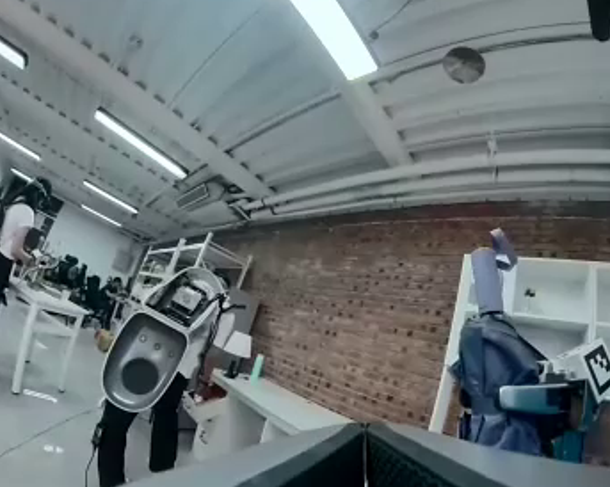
- I need to know which of pixel (548, 434) and pixel (271, 230) is farther from the camera. Answer in JSON.
- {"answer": "pixel (271, 230)"}
- Answer this for the image: pixel (319, 148) closer to the camera than pixel (349, 82)? Answer in JSON.
- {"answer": false}
- Please estimate how far pixel (150, 178) lies from pixel (349, 82). Use meters. Answer in JSON.
- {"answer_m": 3.71}
- Is the distance from the camera to pixel (111, 304) smaller than the distance from the camera to pixel (150, 178)? Answer in JSON.
- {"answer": false}
- Distance between pixel (548, 434) and pixel (271, 230) please
Use meters. Answer in JSON.
- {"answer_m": 3.29}
- From where this photo was taken, how far away is pixel (310, 91) in meters? Answer in JSON.
- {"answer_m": 1.96}
- Tell me the distance between pixel (111, 304) and pixel (310, 91). Use meters. Answer in JSON.
- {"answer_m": 5.30}
